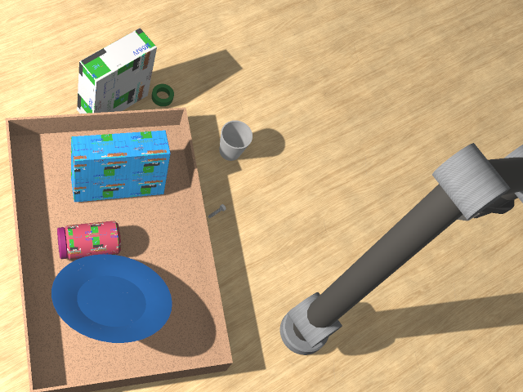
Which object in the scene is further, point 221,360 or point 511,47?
point 511,47

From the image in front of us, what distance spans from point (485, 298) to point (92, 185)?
951 mm

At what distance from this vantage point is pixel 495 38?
91.00 inches

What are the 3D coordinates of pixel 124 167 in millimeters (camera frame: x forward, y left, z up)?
(1755, 290, 60)

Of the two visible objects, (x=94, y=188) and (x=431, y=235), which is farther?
(x=94, y=188)

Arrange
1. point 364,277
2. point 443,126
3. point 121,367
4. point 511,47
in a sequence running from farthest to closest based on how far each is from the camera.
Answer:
point 511,47 > point 443,126 > point 121,367 > point 364,277

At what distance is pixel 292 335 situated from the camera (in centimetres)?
178.5

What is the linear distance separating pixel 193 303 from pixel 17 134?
551mm

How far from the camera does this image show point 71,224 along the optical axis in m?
1.81

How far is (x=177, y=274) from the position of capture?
5.959ft

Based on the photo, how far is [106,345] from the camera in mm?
1719

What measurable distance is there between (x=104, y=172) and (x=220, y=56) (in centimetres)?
50.0

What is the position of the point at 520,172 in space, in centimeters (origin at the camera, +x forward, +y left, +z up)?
(138.7, -43.3, 3.9)

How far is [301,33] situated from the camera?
2.17m

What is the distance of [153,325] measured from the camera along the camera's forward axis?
1.64 metres

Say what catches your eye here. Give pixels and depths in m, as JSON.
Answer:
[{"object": "jar", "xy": [89, 239], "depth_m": 1.729}, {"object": "box", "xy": [119, 165], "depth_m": 1.744}]

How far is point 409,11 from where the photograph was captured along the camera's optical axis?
2.28 meters

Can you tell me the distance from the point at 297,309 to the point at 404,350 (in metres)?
0.31
